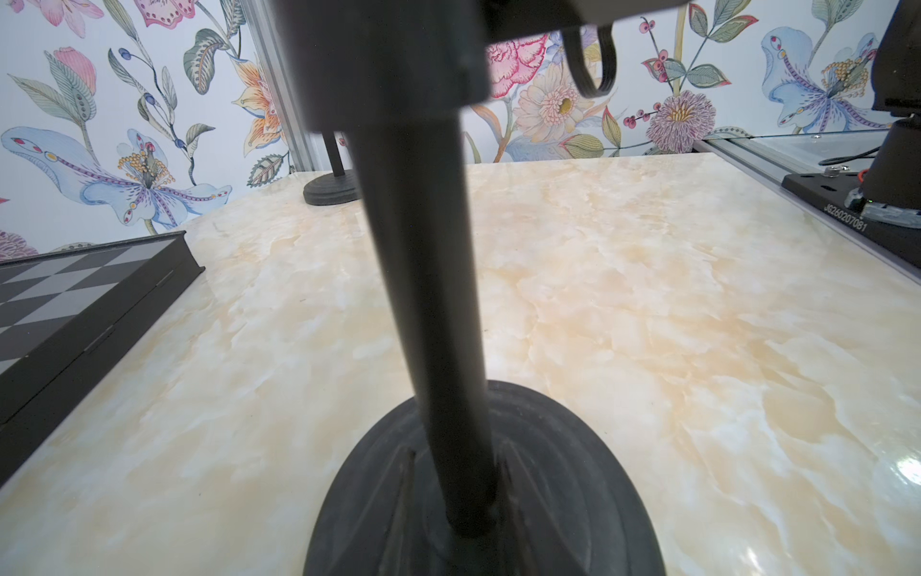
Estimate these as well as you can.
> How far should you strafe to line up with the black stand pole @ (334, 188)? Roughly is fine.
left by 0.17 metres
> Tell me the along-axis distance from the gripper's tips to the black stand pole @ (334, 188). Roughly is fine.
0.40 metres
